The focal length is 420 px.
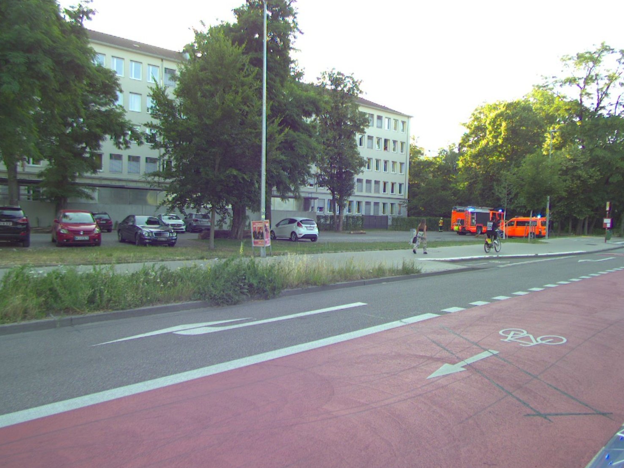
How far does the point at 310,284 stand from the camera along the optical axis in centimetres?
967

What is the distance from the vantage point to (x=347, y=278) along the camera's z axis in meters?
10.6

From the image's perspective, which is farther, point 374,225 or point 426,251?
point 374,225

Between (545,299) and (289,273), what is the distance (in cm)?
529

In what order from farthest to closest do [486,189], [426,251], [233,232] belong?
[486,189] → [233,232] → [426,251]

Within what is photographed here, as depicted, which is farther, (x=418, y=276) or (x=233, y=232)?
(x=233, y=232)

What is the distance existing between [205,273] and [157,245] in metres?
10.5

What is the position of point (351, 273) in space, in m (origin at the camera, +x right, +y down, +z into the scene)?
(1.02, 0.97, 10.86)

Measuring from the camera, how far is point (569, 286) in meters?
10.8

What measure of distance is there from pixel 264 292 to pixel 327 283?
1.83 meters

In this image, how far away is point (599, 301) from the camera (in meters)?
8.57

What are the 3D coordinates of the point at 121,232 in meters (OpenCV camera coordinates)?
(-9.78, -0.08, 21.19)

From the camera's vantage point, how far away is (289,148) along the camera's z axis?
2391 cm

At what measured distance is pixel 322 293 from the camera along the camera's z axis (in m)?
9.15

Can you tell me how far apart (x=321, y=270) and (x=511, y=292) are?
4.24 metres

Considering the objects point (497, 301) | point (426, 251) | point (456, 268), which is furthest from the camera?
point (426, 251)

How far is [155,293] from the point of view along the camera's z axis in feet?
24.1

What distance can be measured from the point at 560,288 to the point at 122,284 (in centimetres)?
965

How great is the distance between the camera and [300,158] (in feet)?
77.6

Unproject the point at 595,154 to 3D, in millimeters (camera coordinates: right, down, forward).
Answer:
(30317, -8193, 46467)

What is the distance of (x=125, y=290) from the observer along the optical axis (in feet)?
24.0

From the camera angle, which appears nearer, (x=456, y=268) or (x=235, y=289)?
(x=235, y=289)

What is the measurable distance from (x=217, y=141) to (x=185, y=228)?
16.8 metres
